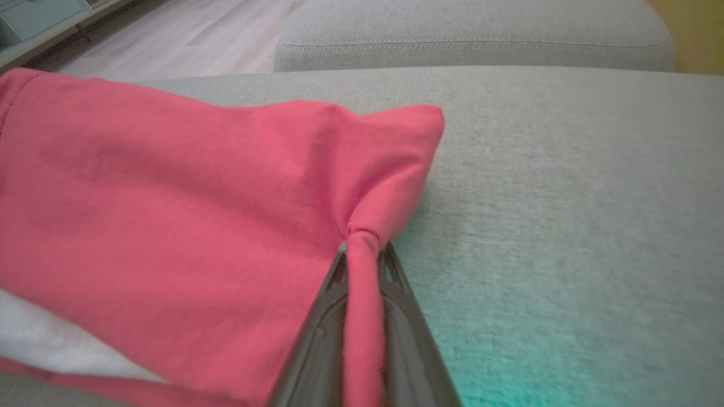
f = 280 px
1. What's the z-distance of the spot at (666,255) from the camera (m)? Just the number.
0.092
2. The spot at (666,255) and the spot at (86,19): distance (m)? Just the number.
2.540
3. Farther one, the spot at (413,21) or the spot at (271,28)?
spot at (271,28)
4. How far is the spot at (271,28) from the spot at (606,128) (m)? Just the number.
1.597
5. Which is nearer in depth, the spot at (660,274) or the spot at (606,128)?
spot at (660,274)
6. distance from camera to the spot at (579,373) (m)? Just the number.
0.076
